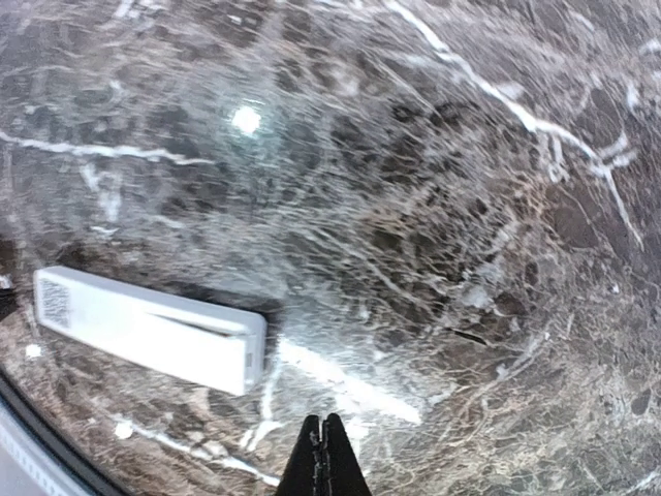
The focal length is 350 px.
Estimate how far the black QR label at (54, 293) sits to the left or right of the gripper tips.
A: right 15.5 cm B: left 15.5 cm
B
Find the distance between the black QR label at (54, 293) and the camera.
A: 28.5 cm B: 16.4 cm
B
